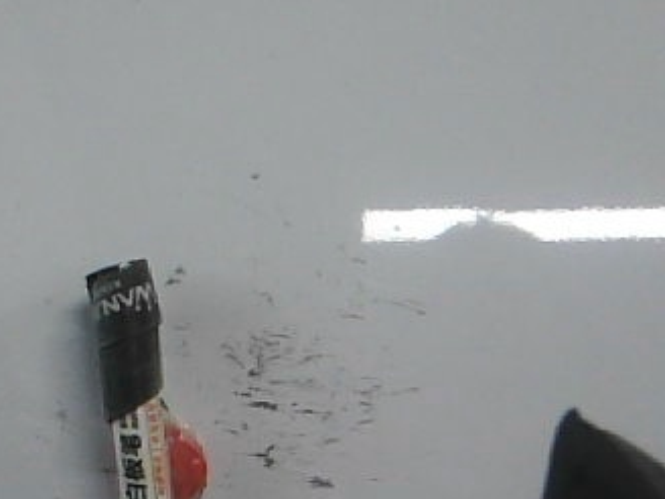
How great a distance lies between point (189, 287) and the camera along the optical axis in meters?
0.32

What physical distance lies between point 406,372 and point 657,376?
0.262 feet

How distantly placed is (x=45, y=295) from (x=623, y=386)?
0.19m

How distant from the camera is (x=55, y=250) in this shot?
319mm

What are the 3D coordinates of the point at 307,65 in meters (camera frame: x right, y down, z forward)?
(-0.008, -0.059, 0.323)

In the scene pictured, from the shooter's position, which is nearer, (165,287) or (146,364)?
(146,364)

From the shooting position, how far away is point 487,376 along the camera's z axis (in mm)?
326

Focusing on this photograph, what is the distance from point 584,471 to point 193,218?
23.1 cm

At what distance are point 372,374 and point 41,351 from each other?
4.26 inches

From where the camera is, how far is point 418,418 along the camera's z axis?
1.064 feet

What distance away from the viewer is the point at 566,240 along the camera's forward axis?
1.072 ft

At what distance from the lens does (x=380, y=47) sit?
324 mm

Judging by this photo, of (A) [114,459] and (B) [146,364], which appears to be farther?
(A) [114,459]

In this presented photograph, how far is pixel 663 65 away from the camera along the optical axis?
32.8cm

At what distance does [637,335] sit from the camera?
32.9 centimetres

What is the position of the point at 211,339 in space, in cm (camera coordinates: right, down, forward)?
(-3.9, 2.9, 32.1)

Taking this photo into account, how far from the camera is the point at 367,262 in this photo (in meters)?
0.32

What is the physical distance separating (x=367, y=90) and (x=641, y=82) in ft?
0.28

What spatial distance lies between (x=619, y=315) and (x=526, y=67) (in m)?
0.09

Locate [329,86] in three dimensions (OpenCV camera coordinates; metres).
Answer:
(-0.001, -0.053, 0.323)
